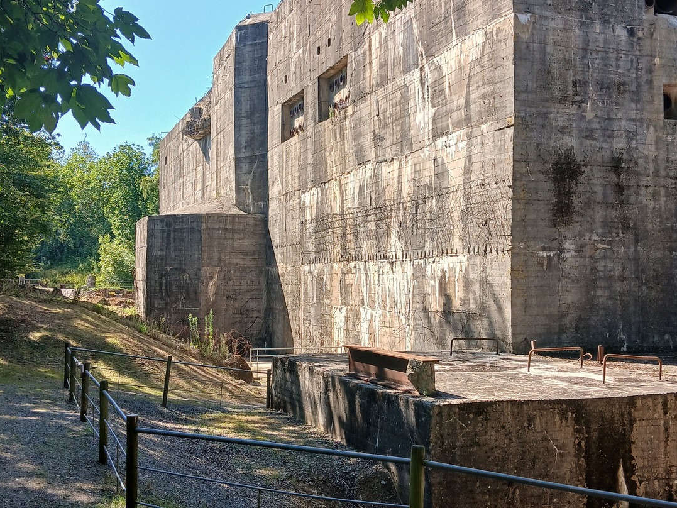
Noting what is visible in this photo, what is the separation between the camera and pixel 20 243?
1516 cm

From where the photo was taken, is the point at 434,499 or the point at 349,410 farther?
the point at 349,410

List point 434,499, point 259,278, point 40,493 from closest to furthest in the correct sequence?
point 40,493 < point 434,499 < point 259,278

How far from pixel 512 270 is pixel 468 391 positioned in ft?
13.1

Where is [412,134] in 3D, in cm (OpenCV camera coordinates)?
(160, -259, 1456)

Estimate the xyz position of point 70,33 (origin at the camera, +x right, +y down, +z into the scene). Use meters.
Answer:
(-1.75, -1.44, 4.37)

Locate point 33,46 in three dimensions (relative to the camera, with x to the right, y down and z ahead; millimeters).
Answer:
(-1939, -1322, 4263)

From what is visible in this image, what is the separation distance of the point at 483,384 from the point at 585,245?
14.6 ft

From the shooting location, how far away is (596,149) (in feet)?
38.9

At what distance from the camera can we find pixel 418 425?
750 centimetres

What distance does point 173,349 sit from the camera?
59.3 feet

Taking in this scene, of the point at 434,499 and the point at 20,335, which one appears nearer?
the point at 434,499

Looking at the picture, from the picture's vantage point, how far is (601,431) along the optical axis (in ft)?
25.2

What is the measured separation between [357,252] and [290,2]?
952 cm

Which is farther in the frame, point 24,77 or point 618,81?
point 618,81

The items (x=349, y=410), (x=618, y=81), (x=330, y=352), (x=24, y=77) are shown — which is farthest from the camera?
(x=330, y=352)

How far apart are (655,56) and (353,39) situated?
7.71 m

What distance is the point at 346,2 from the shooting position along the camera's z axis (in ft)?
57.6

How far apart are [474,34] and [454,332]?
567 cm

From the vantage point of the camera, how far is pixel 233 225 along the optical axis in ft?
77.0

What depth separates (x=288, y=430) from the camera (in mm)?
10578

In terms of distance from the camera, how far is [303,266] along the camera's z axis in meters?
20.6

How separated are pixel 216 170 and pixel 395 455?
69.9 ft
